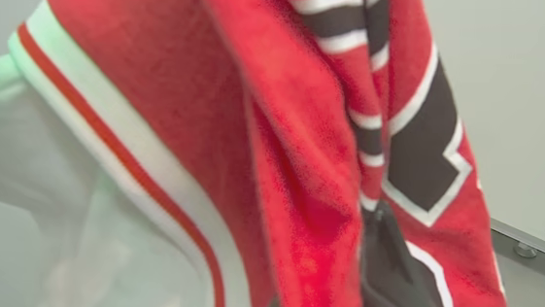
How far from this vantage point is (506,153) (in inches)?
25.37

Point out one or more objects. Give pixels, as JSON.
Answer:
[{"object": "lettered jersey", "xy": [305, 65]}]

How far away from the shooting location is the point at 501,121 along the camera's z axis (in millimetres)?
632

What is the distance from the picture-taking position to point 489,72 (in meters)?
0.62

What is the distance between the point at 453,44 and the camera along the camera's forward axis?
641mm

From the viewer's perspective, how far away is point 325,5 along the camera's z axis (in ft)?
0.25

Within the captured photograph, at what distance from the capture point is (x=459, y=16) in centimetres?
62.0

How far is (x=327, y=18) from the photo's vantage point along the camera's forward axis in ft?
0.26
